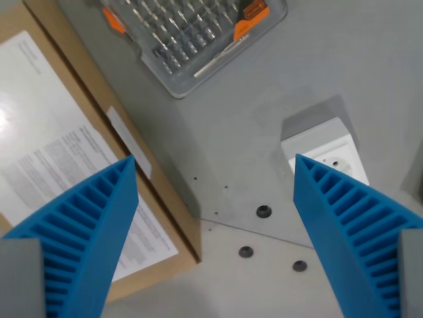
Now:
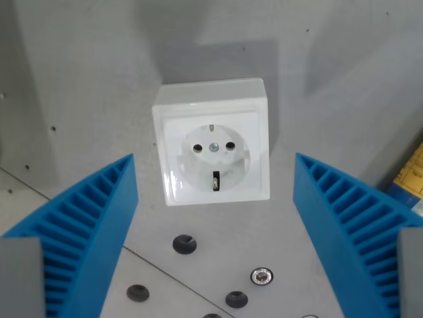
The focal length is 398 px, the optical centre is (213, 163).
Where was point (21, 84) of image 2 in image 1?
[203, 170]
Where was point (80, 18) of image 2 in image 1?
[227, 125]
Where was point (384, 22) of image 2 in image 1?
[401, 61]
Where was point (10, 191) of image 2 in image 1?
[210, 230]
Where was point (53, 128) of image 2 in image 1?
[226, 187]
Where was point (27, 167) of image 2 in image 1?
[216, 213]
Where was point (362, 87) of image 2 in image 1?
[401, 99]
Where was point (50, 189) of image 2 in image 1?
[232, 221]
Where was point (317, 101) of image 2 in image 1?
[376, 117]
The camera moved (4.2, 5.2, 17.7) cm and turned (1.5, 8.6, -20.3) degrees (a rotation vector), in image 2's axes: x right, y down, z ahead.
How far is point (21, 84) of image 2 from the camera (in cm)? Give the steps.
In image 1: (203, 170)
Lens distortion: small
Without the rotation = (203, 170) rotated by (-1.5, -8.6, 20.3) degrees = (140, 166)
Disparity in x = 140 - 21 = 119 px
Pixels from centre = 140 - 213 = -73 px
Depth = (focal length * move right - pixels from centre * move ahead) / disparity = (398 * 4.2 - (-73) * 17.7) / 119 = (1671.6 - (-1292.1)) / 119 = 2963.7 / 119 = 24.9 cm
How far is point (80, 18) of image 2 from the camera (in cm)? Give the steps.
In image 1: (227, 125)
Lens distortion: small
Without the rotation = (227, 125) rotated by (-1.5, -8.6, 20.3) degrees = (179, 132)
Disparity in y = 132 - 18 = 114 px
Pixels from centre = 132 - 163 = -31 px
Depth = (focal length * move down - pixels from centre * move ahead) / disparity = (398 * 5.2 - (-31) * 17.7) / 114 = (2069.6 - (-548.7)) / 114 = 2618.3 / 114 = 23.0 cm
